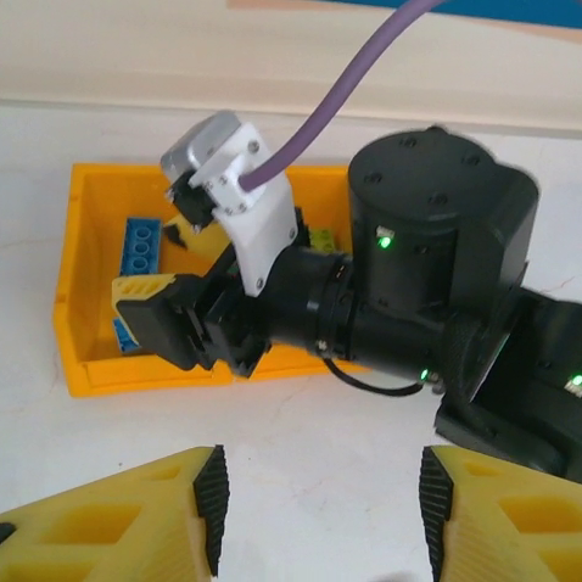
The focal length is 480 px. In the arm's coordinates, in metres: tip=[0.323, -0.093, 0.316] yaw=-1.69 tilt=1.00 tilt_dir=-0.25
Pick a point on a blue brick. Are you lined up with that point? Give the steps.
Blue brick: at (141, 231)
Where the gripper would land, going straight down: (242, 546)
Error right in the picture ≈ -0.108 m
Error up in the picture ≈ 0.250 m
Picture right, in the arm's axes = (cos(yaw), sin(yaw)) = (cos(-1.69), sin(-1.69)) = (-0.119, -0.993)
Picture up, in the arm's axes = (-sin(yaw), cos(yaw)) = (0.993, -0.119)
Move = error right * picture right + error up * picture up = -0.108 * (-0.119, -0.993) + 0.250 * (0.993, -0.119) = (0.261, 0.077) m
Target = tip + move = (0.323, -0.093) + (0.261, 0.077) = (0.584, -0.016) m
Distance to move = sqrt(0.261^2 + 0.077^2) = 0.272 m
Lined up (within 0.02 m)? 0.272 >= 0.02, so no
